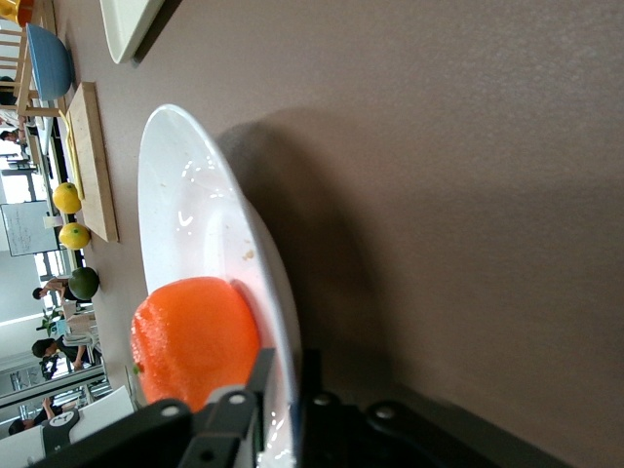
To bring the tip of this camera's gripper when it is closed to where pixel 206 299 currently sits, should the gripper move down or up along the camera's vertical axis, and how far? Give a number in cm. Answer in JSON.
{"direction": "up", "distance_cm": 3.0}

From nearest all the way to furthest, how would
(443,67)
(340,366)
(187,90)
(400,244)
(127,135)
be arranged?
(443,67), (400,244), (340,366), (187,90), (127,135)

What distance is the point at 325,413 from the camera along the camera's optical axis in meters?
0.110

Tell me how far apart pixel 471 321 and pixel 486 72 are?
0.069m

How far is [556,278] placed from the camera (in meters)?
0.090

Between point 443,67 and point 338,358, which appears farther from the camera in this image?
point 338,358

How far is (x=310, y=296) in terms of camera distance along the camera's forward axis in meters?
0.175

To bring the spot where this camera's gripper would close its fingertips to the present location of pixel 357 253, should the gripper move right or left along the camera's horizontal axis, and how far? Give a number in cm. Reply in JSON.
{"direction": "right", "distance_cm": 2.7}

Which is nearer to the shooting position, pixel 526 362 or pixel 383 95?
pixel 526 362

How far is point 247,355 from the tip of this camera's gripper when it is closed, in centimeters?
2.0

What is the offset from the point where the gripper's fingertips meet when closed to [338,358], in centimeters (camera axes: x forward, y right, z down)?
(0.1, 2.1, -0.6)

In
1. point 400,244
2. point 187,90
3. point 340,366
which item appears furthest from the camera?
point 187,90

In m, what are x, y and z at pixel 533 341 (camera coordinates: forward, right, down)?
(0.097, 0.057, 0.027)

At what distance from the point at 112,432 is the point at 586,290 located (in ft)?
0.410

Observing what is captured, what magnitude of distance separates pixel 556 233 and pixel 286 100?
0.396 feet

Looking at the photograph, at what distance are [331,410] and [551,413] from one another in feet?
0.191

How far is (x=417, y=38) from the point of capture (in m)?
0.110

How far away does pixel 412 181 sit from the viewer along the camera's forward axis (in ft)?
0.392

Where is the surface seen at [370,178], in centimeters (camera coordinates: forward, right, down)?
(13.4, 2.0, -2.0)

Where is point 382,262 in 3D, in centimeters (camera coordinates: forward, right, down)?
(13.6, 2.5, 1.0)

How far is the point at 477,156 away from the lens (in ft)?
0.332

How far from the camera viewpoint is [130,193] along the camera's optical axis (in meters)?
0.465

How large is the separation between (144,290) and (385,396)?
42.7 centimetres

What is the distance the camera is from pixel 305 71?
15.4 cm

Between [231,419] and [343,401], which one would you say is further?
[343,401]

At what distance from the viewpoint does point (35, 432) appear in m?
0.654

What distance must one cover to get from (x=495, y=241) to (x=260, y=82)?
13.4 cm
